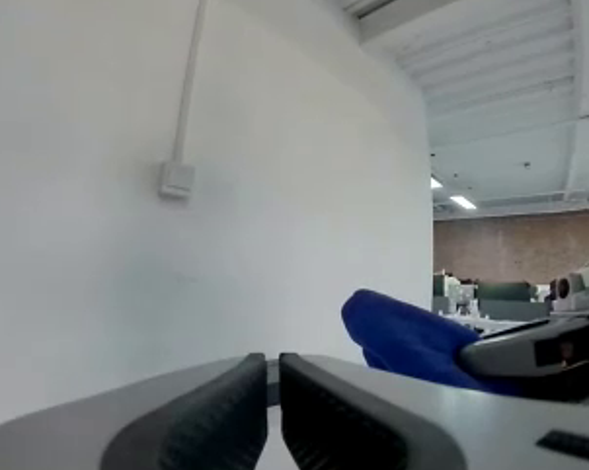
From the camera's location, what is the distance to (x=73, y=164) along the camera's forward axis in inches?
22.26

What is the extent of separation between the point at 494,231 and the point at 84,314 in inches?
271.16

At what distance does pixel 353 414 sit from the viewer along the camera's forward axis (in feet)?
0.243

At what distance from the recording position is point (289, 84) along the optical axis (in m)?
1.086

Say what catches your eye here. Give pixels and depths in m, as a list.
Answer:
- cloth (420, 338): 0.215 m

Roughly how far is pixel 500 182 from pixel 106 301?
5.386 meters

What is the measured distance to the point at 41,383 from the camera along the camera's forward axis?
0.499m

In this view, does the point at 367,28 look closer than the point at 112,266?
No

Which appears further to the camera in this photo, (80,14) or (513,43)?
(513,43)

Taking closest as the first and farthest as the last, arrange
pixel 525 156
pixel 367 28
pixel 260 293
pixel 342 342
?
1. pixel 260 293
2. pixel 342 342
3. pixel 367 28
4. pixel 525 156

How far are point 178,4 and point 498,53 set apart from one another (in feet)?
6.988

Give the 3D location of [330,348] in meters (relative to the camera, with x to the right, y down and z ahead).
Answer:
(0.156, 0.480, 1.218)

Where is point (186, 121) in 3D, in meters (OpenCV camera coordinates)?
(-0.310, -0.326, 0.775)

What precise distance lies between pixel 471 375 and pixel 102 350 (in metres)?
0.740

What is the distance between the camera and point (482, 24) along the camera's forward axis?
4.736ft

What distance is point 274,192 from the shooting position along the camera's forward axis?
1.014 metres

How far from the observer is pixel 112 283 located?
0.633 m

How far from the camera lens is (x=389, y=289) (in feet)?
5.231
